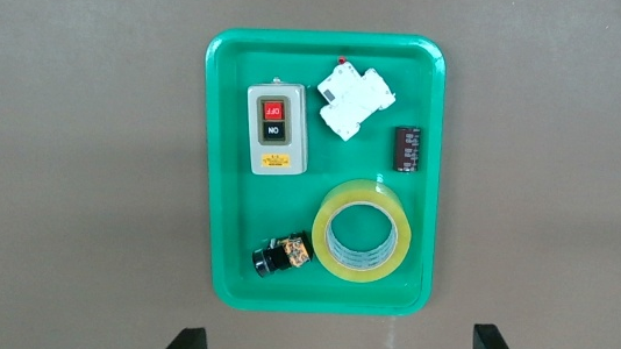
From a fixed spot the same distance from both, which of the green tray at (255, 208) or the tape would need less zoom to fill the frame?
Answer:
the green tray
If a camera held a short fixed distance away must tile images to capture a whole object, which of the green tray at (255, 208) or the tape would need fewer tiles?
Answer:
the tape
